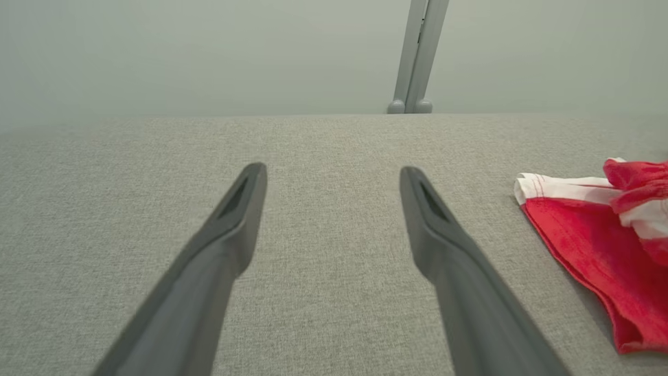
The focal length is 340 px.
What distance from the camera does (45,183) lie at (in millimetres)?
272

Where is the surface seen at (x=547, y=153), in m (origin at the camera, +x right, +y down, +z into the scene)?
(0.230, -0.037, 0.362)

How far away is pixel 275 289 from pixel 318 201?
83 millimetres

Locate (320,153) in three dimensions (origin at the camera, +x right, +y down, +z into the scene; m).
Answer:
(-0.014, -0.034, 0.329)

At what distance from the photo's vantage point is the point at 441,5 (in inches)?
23.70

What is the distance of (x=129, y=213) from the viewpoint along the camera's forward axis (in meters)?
0.251

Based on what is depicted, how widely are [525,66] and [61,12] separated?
898 millimetres

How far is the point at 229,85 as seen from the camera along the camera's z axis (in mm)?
641

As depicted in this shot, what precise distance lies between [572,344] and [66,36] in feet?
2.550

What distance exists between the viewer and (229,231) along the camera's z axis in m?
0.077

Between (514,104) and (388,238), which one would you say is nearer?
(388,238)

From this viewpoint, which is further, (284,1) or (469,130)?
(284,1)

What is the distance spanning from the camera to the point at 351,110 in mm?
716

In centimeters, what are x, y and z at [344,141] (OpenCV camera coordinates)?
(1.1, -5.0, 34.9)

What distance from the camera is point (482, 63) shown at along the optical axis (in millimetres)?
692

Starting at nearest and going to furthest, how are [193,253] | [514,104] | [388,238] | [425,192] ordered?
[193,253], [425,192], [388,238], [514,104]

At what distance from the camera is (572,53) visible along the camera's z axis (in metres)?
0.701

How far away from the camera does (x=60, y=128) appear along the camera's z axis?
349mm

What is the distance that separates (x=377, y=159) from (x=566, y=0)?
614 millimetres

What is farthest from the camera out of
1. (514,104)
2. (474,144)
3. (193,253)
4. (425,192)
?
(514,104)

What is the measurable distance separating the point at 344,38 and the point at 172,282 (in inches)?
24.84

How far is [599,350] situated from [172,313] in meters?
0.241

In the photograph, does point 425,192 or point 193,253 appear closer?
point 193,253
